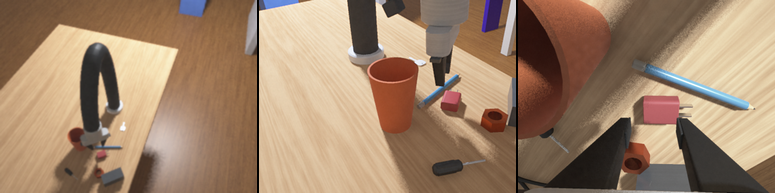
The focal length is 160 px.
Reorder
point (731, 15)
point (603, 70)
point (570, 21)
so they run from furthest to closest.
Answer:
point (603, 70), point (731, 15), point (570, 21)

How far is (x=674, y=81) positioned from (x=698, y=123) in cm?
7.2

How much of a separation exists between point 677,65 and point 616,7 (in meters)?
0.082

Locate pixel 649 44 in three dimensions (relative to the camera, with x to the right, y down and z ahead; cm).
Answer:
(0.3, -5.3, 16.3)

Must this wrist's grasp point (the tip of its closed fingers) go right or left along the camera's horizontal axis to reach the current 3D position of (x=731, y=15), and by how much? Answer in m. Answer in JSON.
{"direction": "right", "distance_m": 0.073}

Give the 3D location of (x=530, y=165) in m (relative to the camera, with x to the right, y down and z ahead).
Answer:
(-0.190, 0.113, 0.261)

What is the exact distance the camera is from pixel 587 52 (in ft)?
0.282

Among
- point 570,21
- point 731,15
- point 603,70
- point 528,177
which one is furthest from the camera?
point 528,177

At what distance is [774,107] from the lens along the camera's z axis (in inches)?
7.33

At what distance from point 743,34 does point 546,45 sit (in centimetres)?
18.5

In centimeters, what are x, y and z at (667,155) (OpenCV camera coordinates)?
(3.0, 8.6, 23.1)

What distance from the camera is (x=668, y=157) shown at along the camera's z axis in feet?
0.765

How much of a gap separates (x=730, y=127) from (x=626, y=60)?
0.153 m

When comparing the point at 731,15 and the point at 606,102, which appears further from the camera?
the point at 606,102

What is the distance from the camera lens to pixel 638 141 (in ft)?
0.730

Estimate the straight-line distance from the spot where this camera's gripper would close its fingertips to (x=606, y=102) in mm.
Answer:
85

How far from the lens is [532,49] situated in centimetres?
13.2

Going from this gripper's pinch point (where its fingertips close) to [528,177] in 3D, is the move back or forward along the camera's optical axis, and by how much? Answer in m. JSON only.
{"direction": "forward", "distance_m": 0.142}

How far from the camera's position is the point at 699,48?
0.161m

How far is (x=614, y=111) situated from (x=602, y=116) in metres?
0.019

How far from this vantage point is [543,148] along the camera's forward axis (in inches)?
9.48

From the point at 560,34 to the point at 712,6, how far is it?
0.138 metres

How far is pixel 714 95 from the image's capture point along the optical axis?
173 millimetres

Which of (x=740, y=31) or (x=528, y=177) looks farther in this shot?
(x=528, y=177)

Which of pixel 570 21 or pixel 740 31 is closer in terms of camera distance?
pixel 570 21

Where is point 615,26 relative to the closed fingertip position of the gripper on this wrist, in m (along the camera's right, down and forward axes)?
(-0.037, -0.093, 0.023)

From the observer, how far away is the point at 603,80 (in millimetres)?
184
